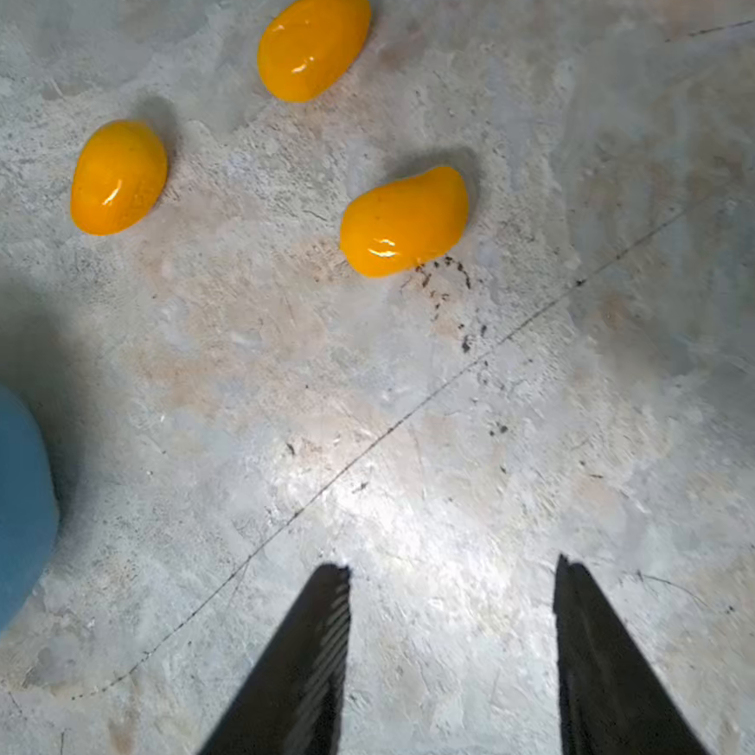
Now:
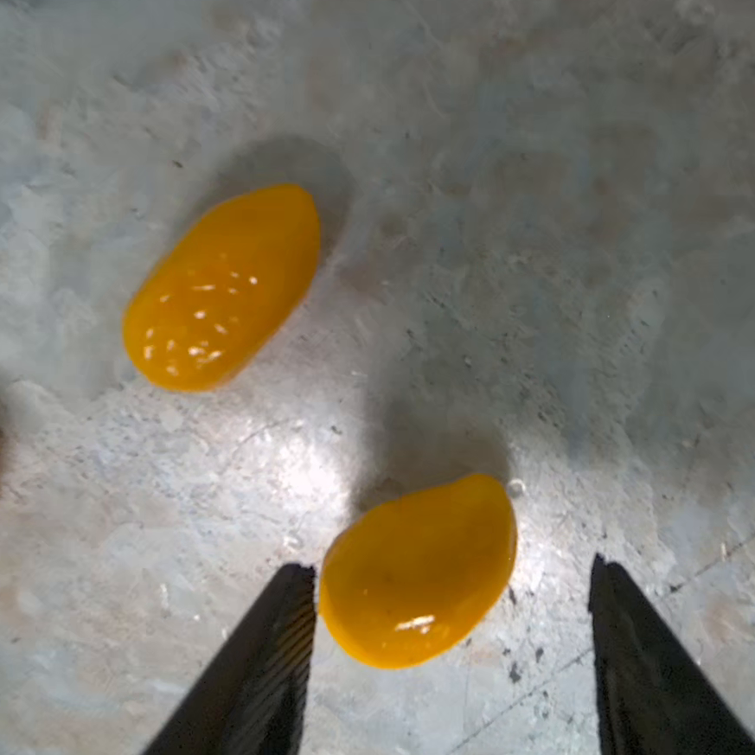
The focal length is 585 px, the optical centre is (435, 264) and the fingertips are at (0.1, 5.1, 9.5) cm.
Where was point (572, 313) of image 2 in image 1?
[517, 81]
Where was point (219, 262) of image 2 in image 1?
[313, 8]
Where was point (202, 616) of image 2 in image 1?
[269, 285]
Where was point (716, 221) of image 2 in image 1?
[609, 22]
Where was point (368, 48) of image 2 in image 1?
out of view
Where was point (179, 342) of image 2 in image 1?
[287, 57]
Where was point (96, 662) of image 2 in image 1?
[199, 316]
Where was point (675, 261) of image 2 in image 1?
[583, 47]
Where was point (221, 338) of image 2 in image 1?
[310, 66]
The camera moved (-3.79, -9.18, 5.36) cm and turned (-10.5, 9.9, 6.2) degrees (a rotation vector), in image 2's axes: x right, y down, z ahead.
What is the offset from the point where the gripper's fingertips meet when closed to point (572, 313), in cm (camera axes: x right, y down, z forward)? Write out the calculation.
Same point in image 1: (517, 81)
Lens distortion: small
With the camera's turn undone = (517, 81) rotated by (10.5, -9.9, -6.2) degrees = (390, -47)
Disparity in y = -47 − 313 = -360 px
Pixels from centre = -47 − 264 = -311 px
Depth = (focal length × move down − pixels from centre × move ahead) ÷ disparity = (585 × (-9.18) − (-311) × 5.36) ÷ (-360) = (-5370.3 − (-1666.96)) ÷ (-360) = -3703.34 ÷ (-360) = 10.3 cm
Right of the camera = (x − centre x) × depth ÷ focal length = (572 − 435) × 10.3 ÷ 585 = 2.4 cm
Down from the camera = (y − centre y) × depth ÷ focal length = (313 − 264) × 10.3 ÷ 585 = 0.9 cm
From the fingertips = (right, down, depth) − fingertips = (2.4, 0.9, 10.3) − (0.1, 5.1, 9.5) = (2.3, -4.2, 0.8) cm
Between the fingers? no
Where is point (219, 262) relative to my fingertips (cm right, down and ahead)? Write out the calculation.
Same point in image 1: (313, 8)
Lens distortion: small, but non-square pixels can throw off triangulation
Depth ≈ 9.1 cm
Right of the camera = (x − centre x) × depth ÷ focal length = (219 − 435) × 9.1 ÷ 585 = -3.4 cm
Down from the camera = (y − centre y) × depth ÷ focal length = (262 − 264) × 9.1 ÷ 585 = 0.0 cm
From the fingertips = (right, down, depth) − fingertips = (-3.4, 0.0, 9.1) − (0.1, 5.1, 9.5) = (-3.5, -5.1, -0.4) cm
Between the fingers? no
